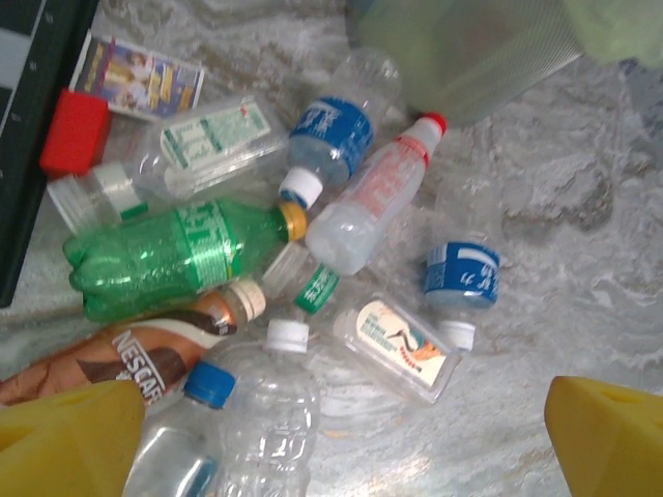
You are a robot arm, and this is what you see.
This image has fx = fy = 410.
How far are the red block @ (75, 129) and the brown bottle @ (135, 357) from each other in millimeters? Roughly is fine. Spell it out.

One hundred sixty-five millimetres.

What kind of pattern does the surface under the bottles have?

It has a grey and white marbled pattern with streaky veins.

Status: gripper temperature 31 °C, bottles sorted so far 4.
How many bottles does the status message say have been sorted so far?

The status message says 4 bottles have been sorted so far.

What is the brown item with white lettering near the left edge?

It is a Nescafé drink bottle.

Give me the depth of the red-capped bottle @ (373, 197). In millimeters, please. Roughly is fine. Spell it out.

Three hundred twenty-seven millimetres.

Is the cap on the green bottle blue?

No, it's yellow-orange.

